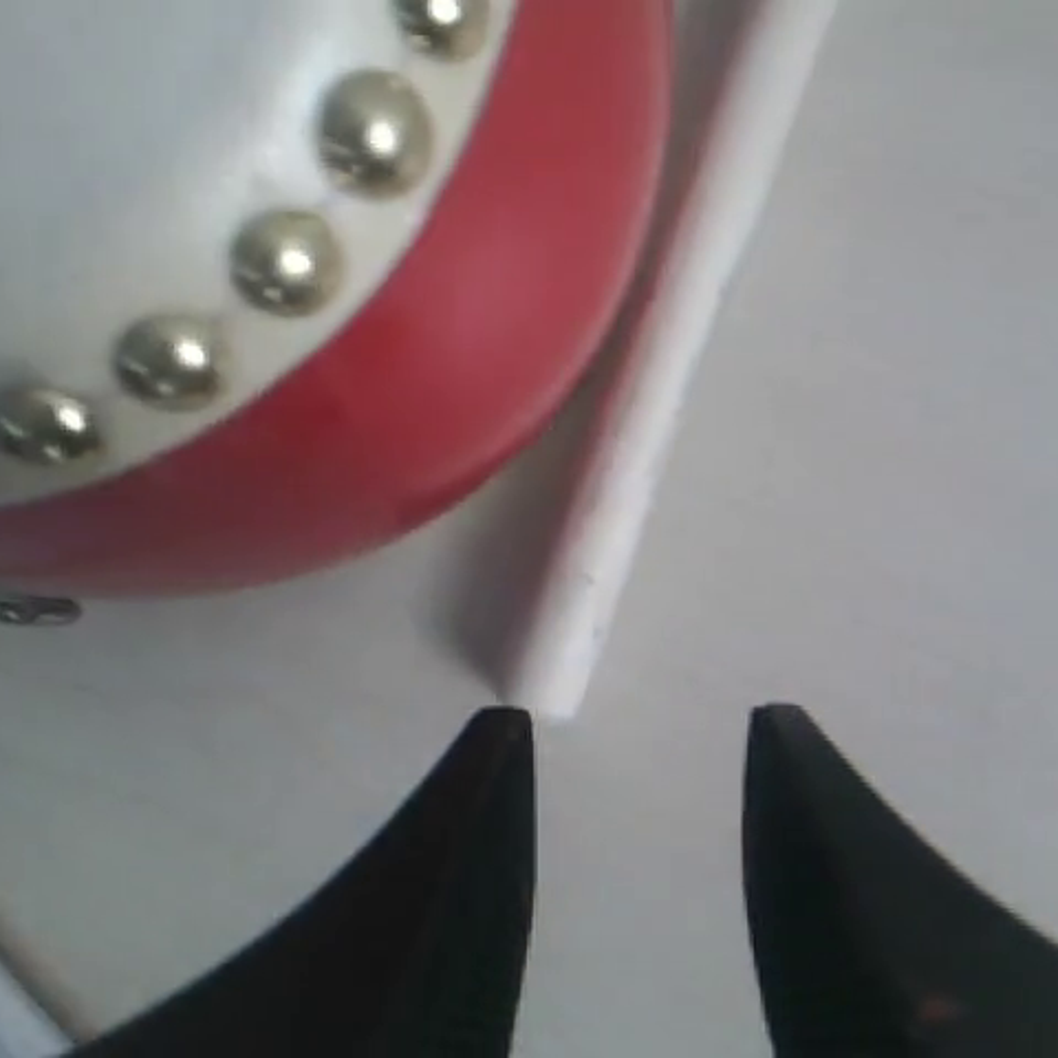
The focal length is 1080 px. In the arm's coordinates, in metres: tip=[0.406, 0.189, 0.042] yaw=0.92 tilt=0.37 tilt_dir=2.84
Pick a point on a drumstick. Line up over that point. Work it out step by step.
Drumstick: pixel (627, 483)
Where the gripper would land: (680, 683)
Offset right in the image ≈ -0.009 m
Offset up in the image ≈ 0.033 m
Image right, in the arm's axes = (cos(yaw), sin(yaw)) = (cos(0.92), sin(0.92)) = (0.606, 0.796)
Image up, in the arm's axes = (-sin(yaw), cos(yaw)) = (-0.796, 0.606)
Move = offset right × image right + offset up × image up = -0.009 × (0.606, 0.796) + 0.033 × (-0.796, 0.606) = (-0.032, 0.013) m
Target = tip + move = (0.406, 0.189) + (-0.032, 0.013) = (0.374, 0.202) m
Distance to move = √((-0.032)² + 0.013²) = 0.035 m
Already lined up (within 0.02 m)? 0.035 ≥ 0.02, so no
